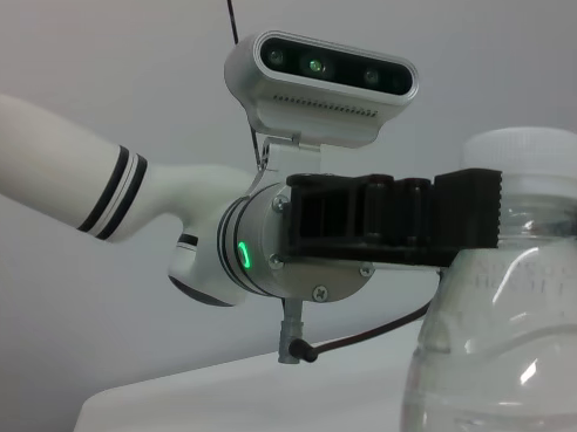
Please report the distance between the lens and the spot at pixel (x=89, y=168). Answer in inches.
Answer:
17.0 inches
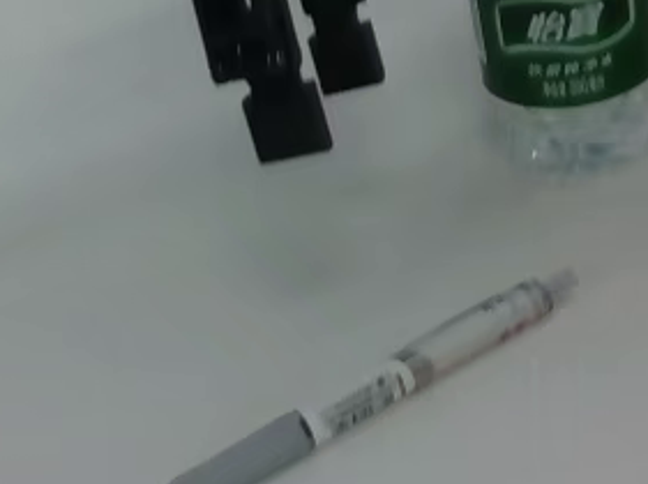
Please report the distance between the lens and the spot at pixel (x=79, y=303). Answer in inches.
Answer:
18.7 inches
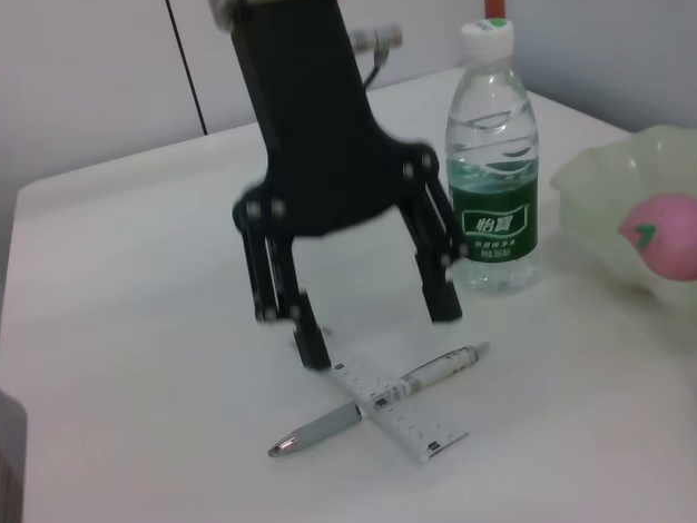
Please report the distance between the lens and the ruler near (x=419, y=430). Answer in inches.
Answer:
14.5 inches
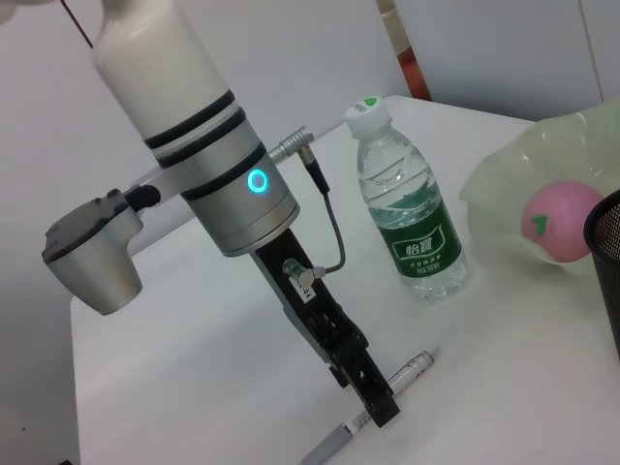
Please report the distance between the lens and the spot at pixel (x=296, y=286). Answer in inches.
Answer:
13.7 inches
